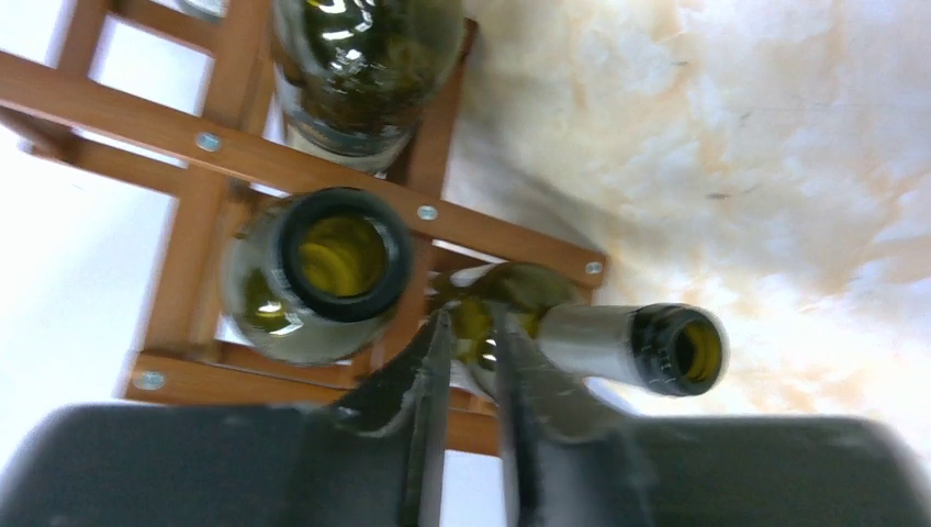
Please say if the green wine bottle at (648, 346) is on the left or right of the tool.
right

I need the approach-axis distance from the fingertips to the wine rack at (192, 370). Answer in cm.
1.3 cm

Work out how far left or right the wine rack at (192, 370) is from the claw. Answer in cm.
11.9 cm left

